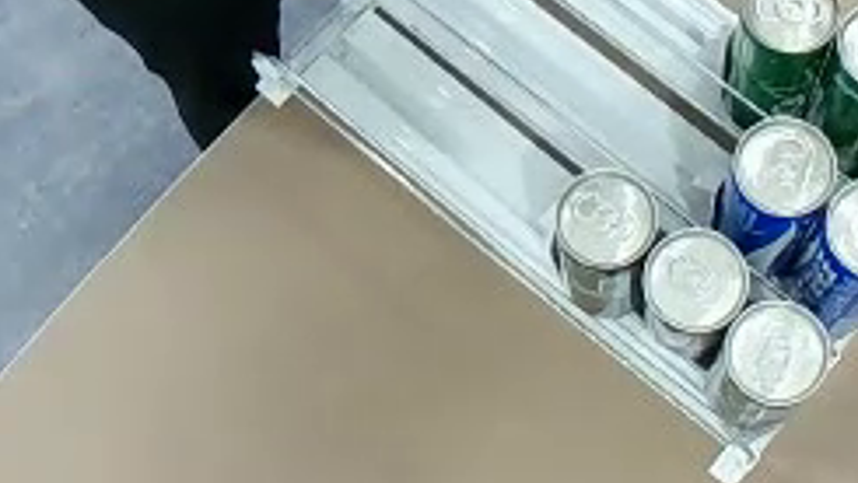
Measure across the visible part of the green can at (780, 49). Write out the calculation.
Real size ≈ 5.1 cm
Edge pixels: (732, 33), (825, 64)
Size in pixels = √((825 − 732)² + (64 − 33)²) = 98 px
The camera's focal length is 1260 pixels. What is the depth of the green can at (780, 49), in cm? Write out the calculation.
Distance from the camera = focal length × real size ÷ size in pixels = 1260 × 5.1 ÷ 98 = 65.6 cm
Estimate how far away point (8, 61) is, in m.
1.747
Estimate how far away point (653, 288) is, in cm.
61.0
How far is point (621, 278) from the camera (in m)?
0.634
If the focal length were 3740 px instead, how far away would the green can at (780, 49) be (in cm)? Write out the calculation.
Distance from the camera = focal length × real size ÷ size in pixels = 3740 × 5.1 ÷ 98 = 194.6 cm
